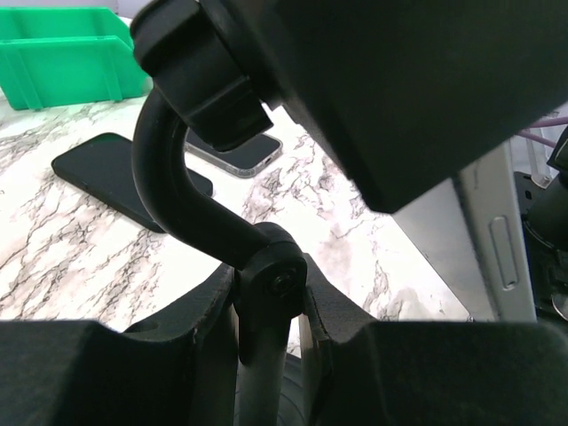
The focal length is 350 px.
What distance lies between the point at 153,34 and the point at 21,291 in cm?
26.4

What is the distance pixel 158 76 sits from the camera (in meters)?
0.065

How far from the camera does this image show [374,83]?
0.031 metres

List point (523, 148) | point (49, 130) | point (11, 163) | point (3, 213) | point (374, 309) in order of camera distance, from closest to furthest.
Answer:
point (374, 309) → point (3, 213) → point (11, 163) → point (49, 130) → point (523, 148)

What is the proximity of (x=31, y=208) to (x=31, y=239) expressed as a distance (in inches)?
1.56

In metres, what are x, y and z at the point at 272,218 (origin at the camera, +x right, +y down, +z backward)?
(-0.013, 0.001, -0.324)

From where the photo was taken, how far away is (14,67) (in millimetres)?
376

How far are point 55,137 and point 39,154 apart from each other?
0.034 meters

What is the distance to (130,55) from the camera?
1.364ft

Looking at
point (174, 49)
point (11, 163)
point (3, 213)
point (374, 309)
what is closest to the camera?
point (174, 49)

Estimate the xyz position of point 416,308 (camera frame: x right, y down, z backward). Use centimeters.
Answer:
(10.1, 7.1, -27.0)

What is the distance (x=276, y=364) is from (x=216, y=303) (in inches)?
1.90

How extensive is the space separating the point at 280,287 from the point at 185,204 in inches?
1.56

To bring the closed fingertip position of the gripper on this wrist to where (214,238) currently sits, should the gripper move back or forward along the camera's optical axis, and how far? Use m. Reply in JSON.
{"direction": "back", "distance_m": 0.057}

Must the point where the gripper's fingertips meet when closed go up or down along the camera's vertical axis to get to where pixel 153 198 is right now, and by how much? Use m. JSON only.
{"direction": "up", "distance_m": 0.023}

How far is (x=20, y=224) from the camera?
0.289m

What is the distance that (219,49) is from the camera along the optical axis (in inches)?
2.51

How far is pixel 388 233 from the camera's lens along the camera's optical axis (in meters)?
0.325

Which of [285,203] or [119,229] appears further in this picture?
[285,203]

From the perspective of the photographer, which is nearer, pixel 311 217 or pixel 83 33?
pixel 311 217

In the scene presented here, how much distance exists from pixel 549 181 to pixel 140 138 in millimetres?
466

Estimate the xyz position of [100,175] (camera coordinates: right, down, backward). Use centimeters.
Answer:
(-17.6, -4.0, -32.6)

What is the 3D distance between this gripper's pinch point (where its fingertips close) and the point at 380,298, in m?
0.155

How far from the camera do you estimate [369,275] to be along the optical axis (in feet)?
0.946

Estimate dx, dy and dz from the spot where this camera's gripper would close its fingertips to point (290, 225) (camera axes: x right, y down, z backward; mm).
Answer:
(10, -11, -170)

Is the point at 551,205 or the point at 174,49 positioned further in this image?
the point at 551,205

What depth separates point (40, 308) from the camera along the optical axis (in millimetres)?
240
